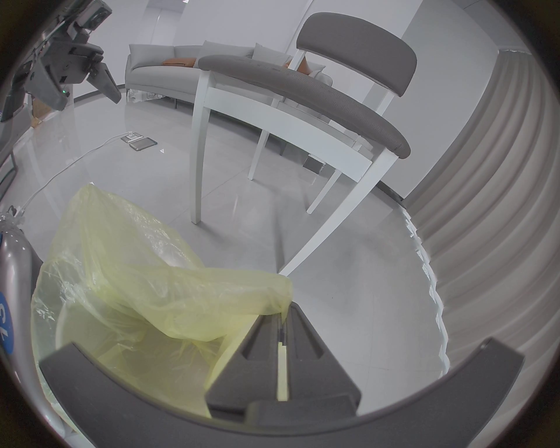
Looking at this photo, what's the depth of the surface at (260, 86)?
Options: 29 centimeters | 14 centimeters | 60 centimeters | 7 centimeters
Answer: 14 centimeters
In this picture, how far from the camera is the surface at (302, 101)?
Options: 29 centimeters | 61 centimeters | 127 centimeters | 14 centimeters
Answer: 14 centimeters
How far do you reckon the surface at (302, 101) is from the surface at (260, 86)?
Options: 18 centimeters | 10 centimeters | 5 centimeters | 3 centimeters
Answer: 5 centimeters
